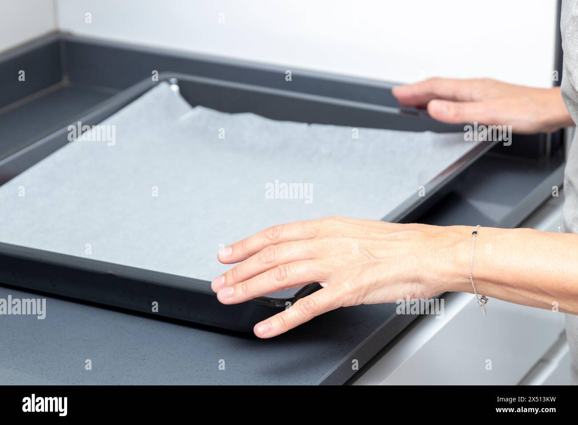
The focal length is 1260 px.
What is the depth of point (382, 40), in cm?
124.7
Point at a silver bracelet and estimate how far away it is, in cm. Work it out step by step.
Location: (478, 297)
Edge pixels: (475, 226), (485, 315)
Size in pixels = sqrt((485 - 475)^2 + (315 - 226)^2) = 90 px
Actual size: about 6.3 cm
Distance from the camera = focal length * actual size / size in pixels = 1260 * 6.3 / 90 = 88.2 cm
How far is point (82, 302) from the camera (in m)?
0.94
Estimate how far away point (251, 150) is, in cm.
116.5
